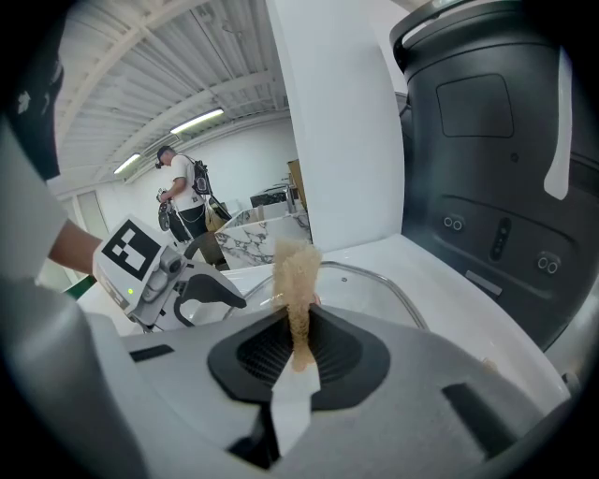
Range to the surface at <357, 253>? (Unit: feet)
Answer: Roughly 1.0 ft.
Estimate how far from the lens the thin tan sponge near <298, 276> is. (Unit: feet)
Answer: It's 0.3 ft away.
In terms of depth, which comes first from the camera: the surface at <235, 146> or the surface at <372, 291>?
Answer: It's the surface at <372, 291>.
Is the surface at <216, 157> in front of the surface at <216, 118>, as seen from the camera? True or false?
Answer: false
